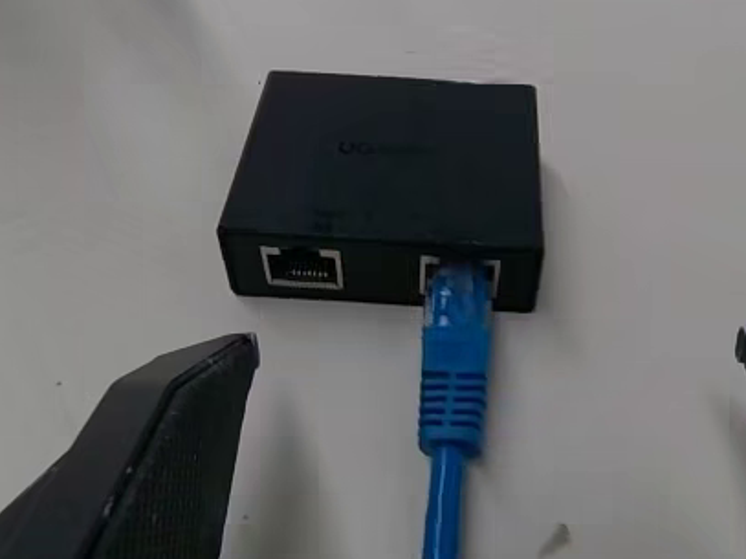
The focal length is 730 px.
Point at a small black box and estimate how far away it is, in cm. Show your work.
Location: (373, 178)
Edges: (234, 181), (540, 199)
Span in pixels = √((540 − 234)² + (199 − 181)²) = 307 px
Actual span ≈ 5.4 cm
Depth = focal length × actual span / span in pixels = 730 × 5.4 / 307 = 12.8 cm
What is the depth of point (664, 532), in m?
0.110
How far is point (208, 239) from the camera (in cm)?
14.3
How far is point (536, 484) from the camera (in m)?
0.115
